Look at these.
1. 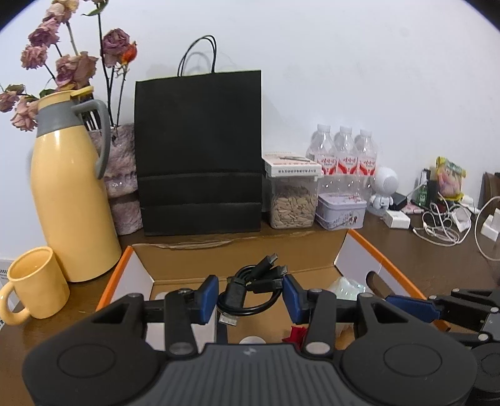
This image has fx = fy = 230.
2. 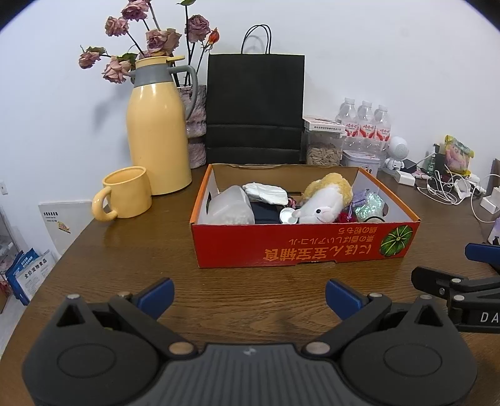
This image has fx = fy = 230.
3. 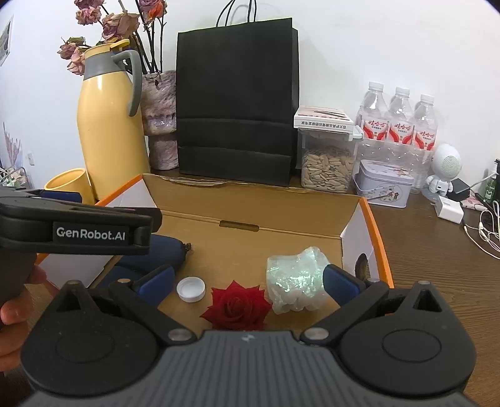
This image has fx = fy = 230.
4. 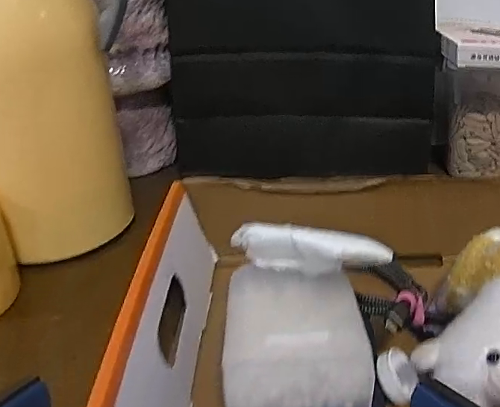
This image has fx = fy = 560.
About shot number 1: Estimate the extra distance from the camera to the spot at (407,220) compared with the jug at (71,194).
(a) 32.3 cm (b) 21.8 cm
(b) 21.8 cm

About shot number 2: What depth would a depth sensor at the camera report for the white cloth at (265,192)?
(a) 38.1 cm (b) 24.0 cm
(a) 38.1 cm

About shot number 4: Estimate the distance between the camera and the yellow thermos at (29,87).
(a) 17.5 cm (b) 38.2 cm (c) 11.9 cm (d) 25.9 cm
(b) 38.2 cm

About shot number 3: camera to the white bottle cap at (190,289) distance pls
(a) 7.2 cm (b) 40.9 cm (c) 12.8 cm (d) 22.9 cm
(d) 22.9 cm

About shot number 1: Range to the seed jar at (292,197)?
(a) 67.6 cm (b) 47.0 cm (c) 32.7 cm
(b) 47.0 cm

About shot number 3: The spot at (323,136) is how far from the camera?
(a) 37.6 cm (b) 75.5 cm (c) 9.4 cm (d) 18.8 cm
(a) 37.6 cm

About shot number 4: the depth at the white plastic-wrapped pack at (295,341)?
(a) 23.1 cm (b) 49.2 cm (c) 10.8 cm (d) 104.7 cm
(a) 23.1 cm

